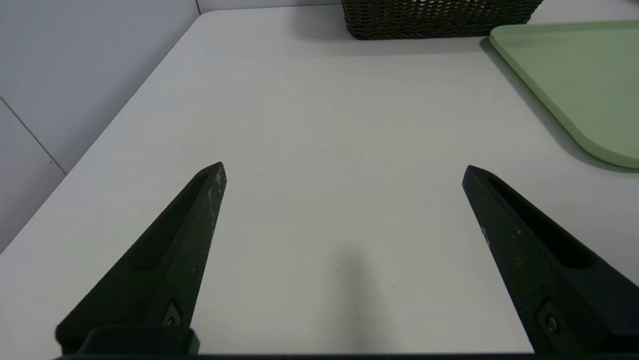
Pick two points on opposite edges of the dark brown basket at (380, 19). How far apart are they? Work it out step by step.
Real size ≈ 23.7 cm
Opposite edges: (345, 19), (528, 19)
Size in the image = 528 - 345 = 183 px
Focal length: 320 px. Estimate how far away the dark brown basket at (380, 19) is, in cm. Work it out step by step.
Depth = focal length * real size / size in the image = 320 * 23.7 / 183 = 41.4 cm
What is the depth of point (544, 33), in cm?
41.2
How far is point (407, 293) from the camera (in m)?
0.180
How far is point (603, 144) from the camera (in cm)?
25.3
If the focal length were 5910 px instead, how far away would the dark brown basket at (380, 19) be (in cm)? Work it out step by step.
Depth = focal length * real size / size in the image = 5910 * 23.7 / 183 = 765.4 cm
